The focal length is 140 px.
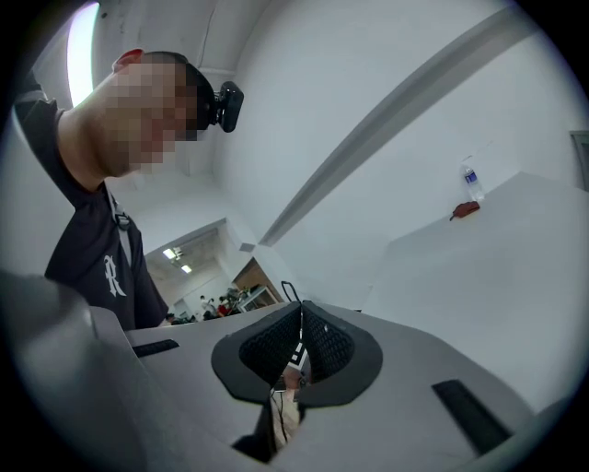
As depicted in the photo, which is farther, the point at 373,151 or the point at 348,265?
the point at 348,265

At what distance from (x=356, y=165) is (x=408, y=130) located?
13.13 inches

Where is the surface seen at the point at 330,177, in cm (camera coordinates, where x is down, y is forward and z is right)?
(-36.3, 85.6, 22.7)

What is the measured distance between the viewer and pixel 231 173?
140.3 centimetres

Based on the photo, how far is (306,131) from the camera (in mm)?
667

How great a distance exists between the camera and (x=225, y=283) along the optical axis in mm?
4338

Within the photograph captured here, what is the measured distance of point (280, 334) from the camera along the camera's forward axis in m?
0.078

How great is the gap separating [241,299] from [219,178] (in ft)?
6.660

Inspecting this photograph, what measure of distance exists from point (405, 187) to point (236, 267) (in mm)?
3309

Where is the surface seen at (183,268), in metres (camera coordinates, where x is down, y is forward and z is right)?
(1.089, 3.532, -3.453)

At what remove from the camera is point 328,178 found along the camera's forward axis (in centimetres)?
86.8

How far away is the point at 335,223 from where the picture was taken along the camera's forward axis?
3.229ft

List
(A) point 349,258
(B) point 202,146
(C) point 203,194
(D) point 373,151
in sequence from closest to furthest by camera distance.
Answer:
1. (D) point 373,151
2. (A) point 349,258
3. (B) point 202,146
4. (C) point 203,194

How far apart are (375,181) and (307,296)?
1.501m

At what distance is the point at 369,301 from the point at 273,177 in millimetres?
973

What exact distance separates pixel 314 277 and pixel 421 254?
41.75 inches

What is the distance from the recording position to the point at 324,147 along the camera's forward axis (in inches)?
25.58

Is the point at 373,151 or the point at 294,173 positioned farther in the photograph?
the point at 294,173

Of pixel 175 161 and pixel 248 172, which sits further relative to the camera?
pixel 175 161

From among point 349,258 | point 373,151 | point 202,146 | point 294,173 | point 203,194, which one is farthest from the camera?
point 203,194

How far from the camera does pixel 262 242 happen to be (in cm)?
164.4

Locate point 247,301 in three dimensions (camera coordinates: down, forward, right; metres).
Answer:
(1.196, 2.212, -0.852)

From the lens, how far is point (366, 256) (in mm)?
920
